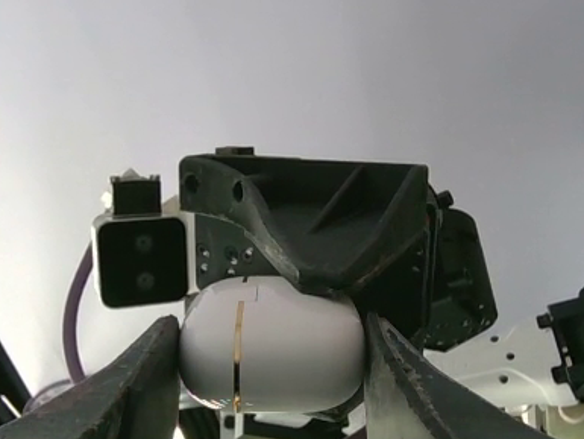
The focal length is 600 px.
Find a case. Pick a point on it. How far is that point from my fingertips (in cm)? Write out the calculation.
Where the fingertips would meet: at (277, 325), depth ≈ 14.9 cm
Case: at (272, 348), depth ≈ 13.5 cm
Forward = object depth - fingertip depth = 13.5 - 14.9 = -1.4 cm
Right of the fingertips ≈ -0.1 cm
Down from the fingertips ≈ 0.3 cm
Total distance = sqrt(forward^2 + right^2 + down^2) = sqrt((-1.4)^2 + (-0.1)^2 + 0.3^2) = 1.4 cm
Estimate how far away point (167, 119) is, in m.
0.732
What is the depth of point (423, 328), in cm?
22.4
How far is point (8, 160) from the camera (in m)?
0.782
